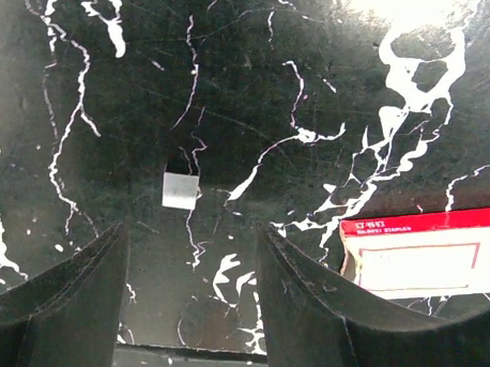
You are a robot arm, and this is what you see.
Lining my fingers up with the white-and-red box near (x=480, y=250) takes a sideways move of 108mm right.
